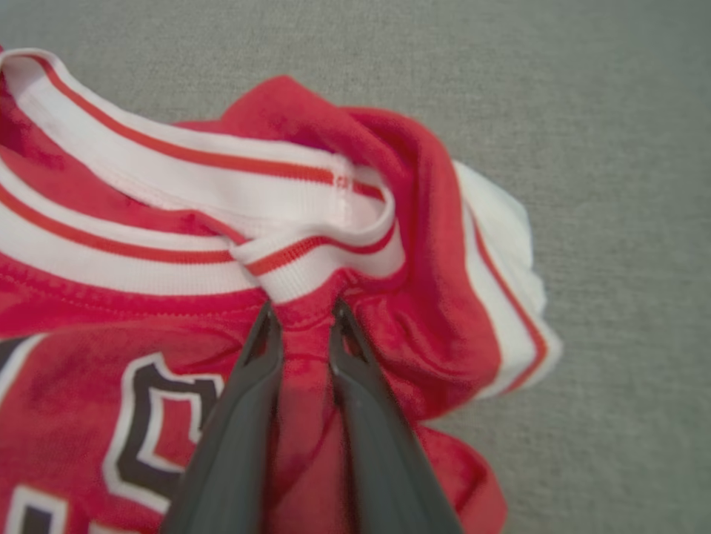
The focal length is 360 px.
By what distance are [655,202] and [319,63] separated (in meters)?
0.11

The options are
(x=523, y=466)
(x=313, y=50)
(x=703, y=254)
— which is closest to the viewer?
(x=523, y=466)

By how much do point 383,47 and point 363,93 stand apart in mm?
24

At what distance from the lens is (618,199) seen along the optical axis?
0.354 ft

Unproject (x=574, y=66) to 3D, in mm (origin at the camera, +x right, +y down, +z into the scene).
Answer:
(76, -69, 129)

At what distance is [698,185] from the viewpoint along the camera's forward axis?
4.37 inches

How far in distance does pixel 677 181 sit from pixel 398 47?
3.82 inches

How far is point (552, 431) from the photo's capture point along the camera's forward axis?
85 mm

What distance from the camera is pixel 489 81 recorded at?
12.4 centimetres

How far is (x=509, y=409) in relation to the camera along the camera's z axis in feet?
0.29

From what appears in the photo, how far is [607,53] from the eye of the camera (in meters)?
0.13

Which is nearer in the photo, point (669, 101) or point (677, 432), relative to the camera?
point (677, 432)

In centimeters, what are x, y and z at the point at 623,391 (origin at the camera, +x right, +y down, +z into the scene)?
(6.1, 2.8, 8.9)

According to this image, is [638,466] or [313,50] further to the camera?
[313,50]

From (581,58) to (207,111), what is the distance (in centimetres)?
13.2

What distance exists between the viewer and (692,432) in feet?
0.28

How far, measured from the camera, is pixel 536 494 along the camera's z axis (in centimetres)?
8.0
